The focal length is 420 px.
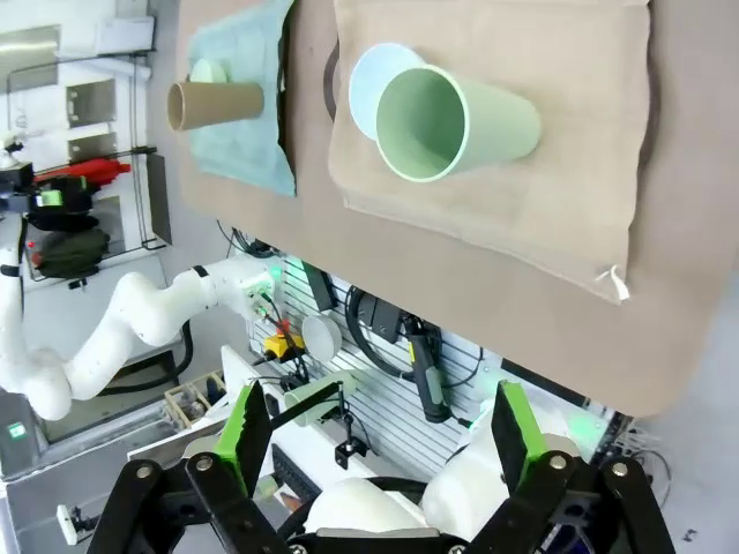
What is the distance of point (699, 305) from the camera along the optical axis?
1.023ft

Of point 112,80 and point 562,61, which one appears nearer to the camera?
point 562,61

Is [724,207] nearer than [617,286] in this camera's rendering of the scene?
Yes

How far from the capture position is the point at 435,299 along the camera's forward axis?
0.55m

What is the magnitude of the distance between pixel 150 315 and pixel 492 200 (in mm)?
785

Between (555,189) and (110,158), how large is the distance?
4.13 m

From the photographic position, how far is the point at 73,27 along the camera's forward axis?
245.0 centimetres

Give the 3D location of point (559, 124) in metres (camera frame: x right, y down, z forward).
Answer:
(0.179, -0.157, 0.358)

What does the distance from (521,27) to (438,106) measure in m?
0.14

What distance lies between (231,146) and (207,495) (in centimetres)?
80.0

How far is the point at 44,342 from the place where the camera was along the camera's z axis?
130.97 inches

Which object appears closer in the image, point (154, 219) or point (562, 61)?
point (562, 61)

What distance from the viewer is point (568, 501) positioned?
0.09 metres

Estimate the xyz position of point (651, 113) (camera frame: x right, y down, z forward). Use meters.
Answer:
(0.240, -0.149, 0.285)

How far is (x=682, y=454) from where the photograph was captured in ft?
3.71

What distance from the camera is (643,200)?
328 millimetres

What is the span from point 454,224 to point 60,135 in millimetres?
3920

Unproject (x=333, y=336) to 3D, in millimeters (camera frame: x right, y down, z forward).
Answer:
(-92, 111, 923)

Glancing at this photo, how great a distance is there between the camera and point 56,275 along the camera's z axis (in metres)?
3.16

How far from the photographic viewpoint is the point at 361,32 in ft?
1.58

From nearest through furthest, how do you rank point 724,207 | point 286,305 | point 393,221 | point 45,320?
point 724,207 → point 393,221 → point 286,305 → point 45,320

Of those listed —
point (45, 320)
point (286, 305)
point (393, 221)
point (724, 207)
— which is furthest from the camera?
point (45, 320)

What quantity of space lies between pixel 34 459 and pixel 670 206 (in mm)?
4369
